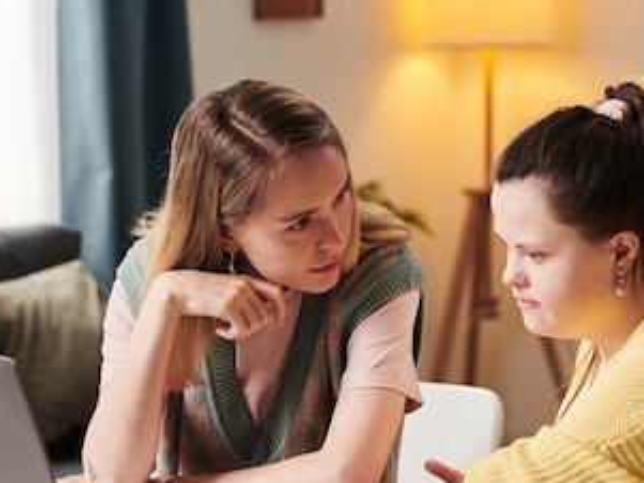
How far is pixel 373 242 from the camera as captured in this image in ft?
8.42

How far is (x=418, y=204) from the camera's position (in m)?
6.94

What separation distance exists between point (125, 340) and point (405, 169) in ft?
14.2

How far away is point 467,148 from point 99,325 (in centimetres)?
279

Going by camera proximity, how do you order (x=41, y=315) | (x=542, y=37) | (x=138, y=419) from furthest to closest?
(x=542, y=37)
(x=41, y=315)
(x=138, y=419)

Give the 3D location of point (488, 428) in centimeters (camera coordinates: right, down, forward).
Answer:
(22, 25, 278)

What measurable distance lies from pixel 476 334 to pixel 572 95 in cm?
84

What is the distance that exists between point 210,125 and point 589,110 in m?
0.51

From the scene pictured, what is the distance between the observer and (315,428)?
8.36 feet

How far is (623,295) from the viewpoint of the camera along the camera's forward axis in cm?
217

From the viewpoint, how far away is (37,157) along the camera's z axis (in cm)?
500

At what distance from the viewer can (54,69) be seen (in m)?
5.03

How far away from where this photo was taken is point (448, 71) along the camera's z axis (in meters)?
7.08

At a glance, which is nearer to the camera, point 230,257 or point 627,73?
point 230,257

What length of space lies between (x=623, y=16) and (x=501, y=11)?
456 mm

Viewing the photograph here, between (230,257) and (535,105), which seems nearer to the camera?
(230,257)

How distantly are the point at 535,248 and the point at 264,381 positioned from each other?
1.71 ft

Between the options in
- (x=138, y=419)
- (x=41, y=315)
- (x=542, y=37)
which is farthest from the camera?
(x=542, y=37)

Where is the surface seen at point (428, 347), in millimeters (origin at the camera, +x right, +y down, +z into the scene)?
(346, 342, 6842)

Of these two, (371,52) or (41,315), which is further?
(371,52)

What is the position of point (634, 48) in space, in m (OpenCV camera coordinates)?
(1.00, -0.62, 6.78)

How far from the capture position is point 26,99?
16.3 feet

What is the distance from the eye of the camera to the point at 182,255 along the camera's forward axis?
99.7 inches
